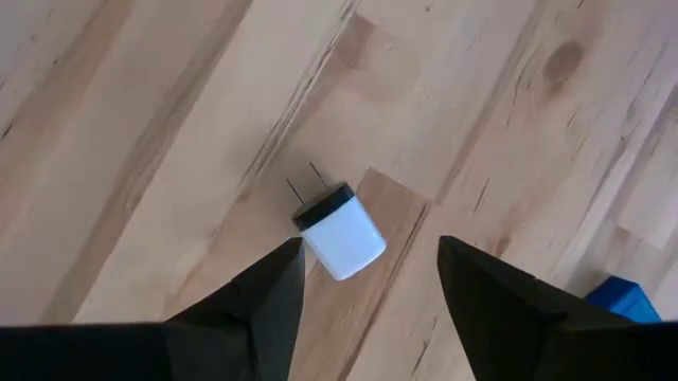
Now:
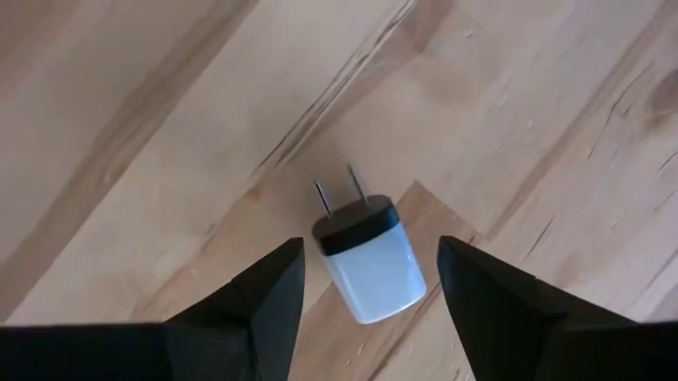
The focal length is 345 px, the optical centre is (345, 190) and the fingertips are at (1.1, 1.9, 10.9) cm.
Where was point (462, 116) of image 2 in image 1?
[397, 111]
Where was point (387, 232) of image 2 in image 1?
[345, 205]
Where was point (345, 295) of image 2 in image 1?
[322, 259]
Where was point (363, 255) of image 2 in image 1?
[329, 225]
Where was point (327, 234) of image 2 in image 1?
[300, 215]
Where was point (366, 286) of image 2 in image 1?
[336, 248]
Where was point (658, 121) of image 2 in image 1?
[557, 87]
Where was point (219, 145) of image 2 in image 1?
[210, 166]
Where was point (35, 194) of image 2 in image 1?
[79, 223]
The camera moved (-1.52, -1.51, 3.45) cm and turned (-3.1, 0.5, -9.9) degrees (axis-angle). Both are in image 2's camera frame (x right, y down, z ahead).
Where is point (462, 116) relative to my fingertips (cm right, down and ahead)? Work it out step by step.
Same point in image 1: (397, 111)
Lens distortion: small
Without the rotation = (397, 111) rotated by (3.1, -0.5, 9.9) degrees = (409, 101)
Parallax in x = 409 - 462 = -53 px
Pixels from centre = 409 - 345 = 64 px
Depth = (focal length * move right - pixels from centre * move ahead) / parallax = (345 * (-1.52) - 64 * 3.45) / (-53) = (-524.4 - 220.8) / (-53) = -745.2 / (-53) = 14.1 cm
Right of the camera = (x - centre x) * depth / focal length = (462 - 345) * 14.1 / 345 = 4.8 cm
Down from the camera = (y - centre y) * depth / focal length = (116 - 190) * 14.1 / 345 = -3.0 cm
Offset = (right, down, depth) - fingertips = (4.8, -3.0, 14.1) - (1.1, 1.9, 10.9) = (3.7, -4.9, 3.2) cm
If I closed now, would that point be between the fingertips? no
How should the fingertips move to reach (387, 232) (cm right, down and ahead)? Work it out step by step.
Same point in image 1: (345, 205)
Lens distortion: small
Without the rotation = (345, 205) rotated by (3.1, -0.5, 9.9) degrees = (341, 186)
Parallax in x = 341 - 387 = -46 px
Pixels from centre = 341 - 345 = -4 px
Depth = (focal length * move right - pixels from centre * move ahead) / parallax = (345 * (-1.52) - (-4) * 3.45) / (-46) = (-524.4 - (-13.8)) / (-46) = -510.6 / (-46) = 11.1 cm
Right of the camera = (x - centre x) * depth / focal length = (387 - 345) * 11.1 / 345 = 1.4 cm
Down from the camera = (y - centre y) * depth / focal length = (232 - 190) * 11.1 / 345 = 1.4 cm
Offset = (right, down, depth) - fingertips = (1.4, 1.4, 11.1) - (1.1, 1.9, 10.9) = (0.3, -0.5, 0.2) cm
If I closed now, would that point be between the fingertips? yes
